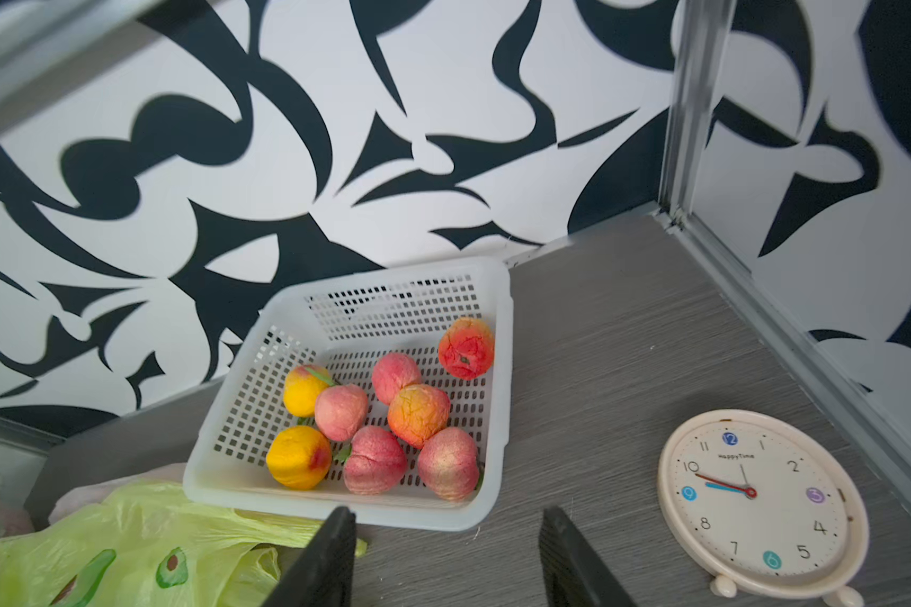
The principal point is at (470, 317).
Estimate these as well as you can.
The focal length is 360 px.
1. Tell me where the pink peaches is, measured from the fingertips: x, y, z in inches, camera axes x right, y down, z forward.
(-0.5, 2.8, 9.3)
